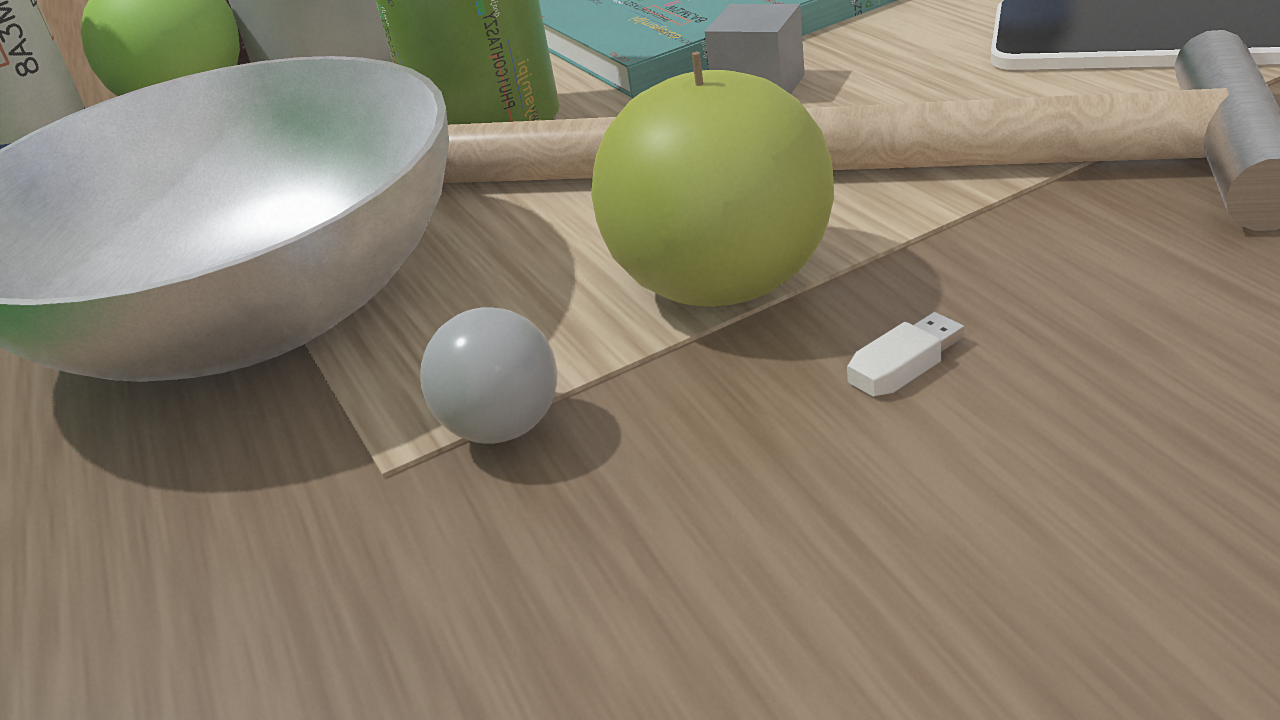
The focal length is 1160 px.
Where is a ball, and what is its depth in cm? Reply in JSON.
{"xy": [488, 375], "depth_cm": 32.4}
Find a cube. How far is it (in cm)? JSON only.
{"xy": [758, 42], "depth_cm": 50.6}
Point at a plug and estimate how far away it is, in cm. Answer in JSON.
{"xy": [902, 354], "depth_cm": 34.6}
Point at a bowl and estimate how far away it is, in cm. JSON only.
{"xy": [212, 206], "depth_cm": 48.2}
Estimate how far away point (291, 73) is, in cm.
47.8
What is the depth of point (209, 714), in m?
0.283
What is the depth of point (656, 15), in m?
0.591
